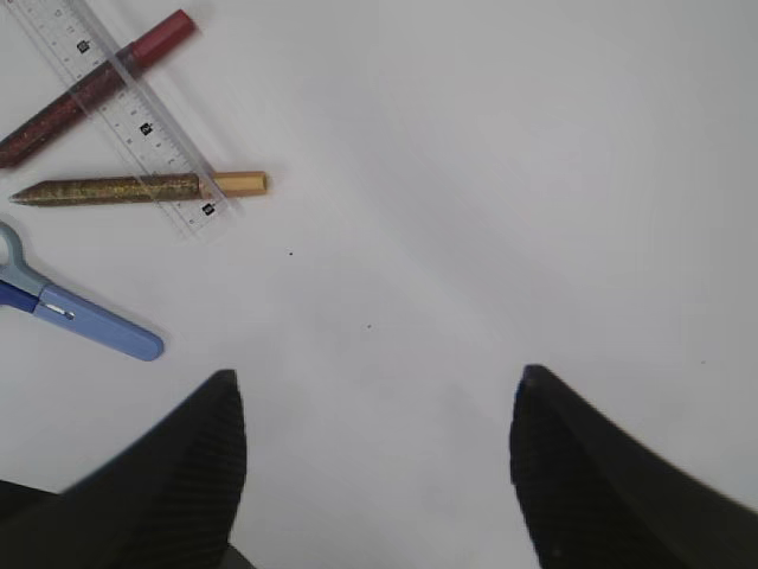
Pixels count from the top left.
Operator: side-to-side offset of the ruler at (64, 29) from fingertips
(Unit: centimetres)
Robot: 15.5 centimetres left
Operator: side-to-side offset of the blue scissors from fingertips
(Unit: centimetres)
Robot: 18.3 centimetres left
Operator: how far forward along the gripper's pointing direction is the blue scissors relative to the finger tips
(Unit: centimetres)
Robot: 18.4 centimetres
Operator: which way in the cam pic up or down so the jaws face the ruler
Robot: Up
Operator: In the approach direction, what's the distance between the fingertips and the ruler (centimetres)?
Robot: 22.8 centimetres
